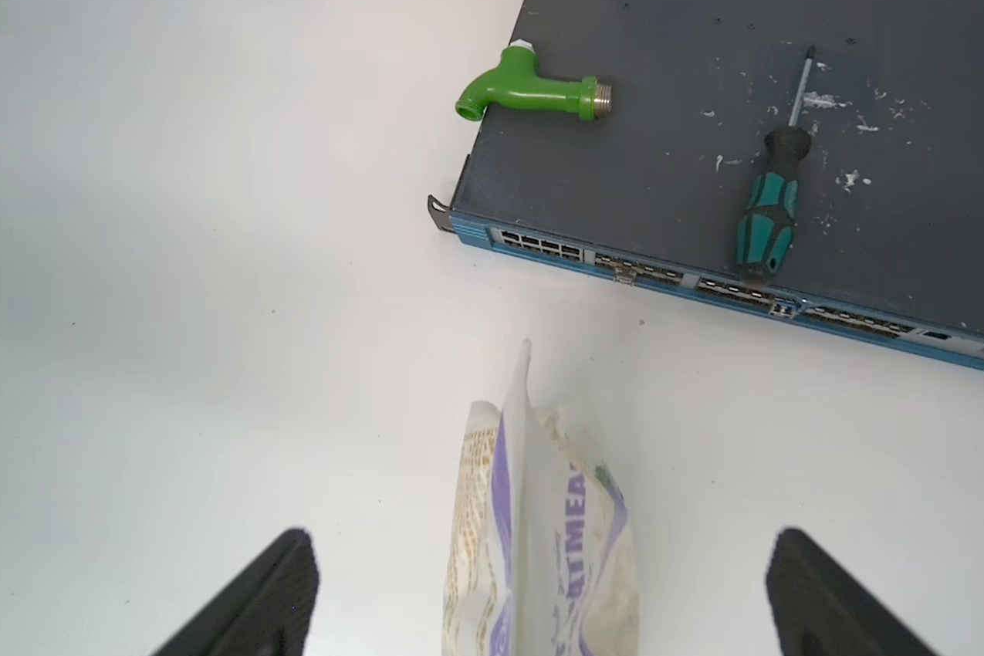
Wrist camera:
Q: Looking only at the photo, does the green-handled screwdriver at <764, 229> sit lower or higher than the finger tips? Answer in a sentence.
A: In the photo, the green-handled screwdriver at <764, 229> appears higher than the finger tips.
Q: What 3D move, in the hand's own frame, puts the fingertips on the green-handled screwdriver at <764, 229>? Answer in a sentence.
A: You'd move 12.5 cm to the right, 3.0 cm down and 20.9 cm forward.
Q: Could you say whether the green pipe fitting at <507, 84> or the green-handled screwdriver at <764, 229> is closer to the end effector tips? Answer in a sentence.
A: Comparing the green pipe fitting at <507, 84> with the green-handled screwdriver at <764, 229>, the fingertips are nearer to the green-handled screwdriver.
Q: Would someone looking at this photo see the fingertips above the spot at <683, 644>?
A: Yes.
